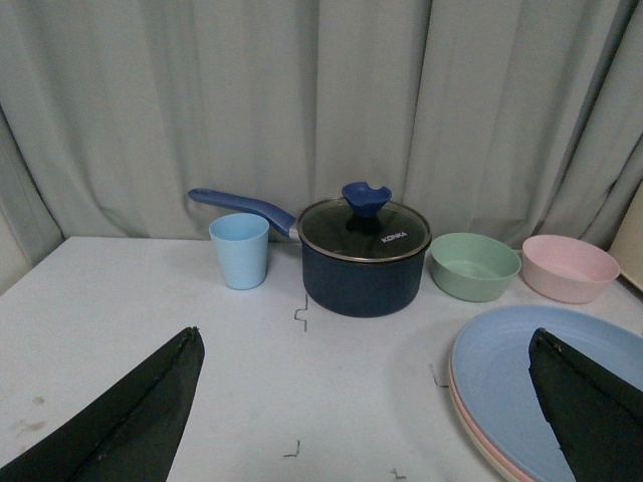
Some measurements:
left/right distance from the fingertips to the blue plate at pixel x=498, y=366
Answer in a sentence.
The arm's lateral step to align the jaws with the blue plate at pixel x=498, y=366 is 178mm right.

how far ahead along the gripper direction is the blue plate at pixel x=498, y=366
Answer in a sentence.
The remaining forward travel before the fingers are even with the blue plate at pixel x=498, y=366 is 223mm.

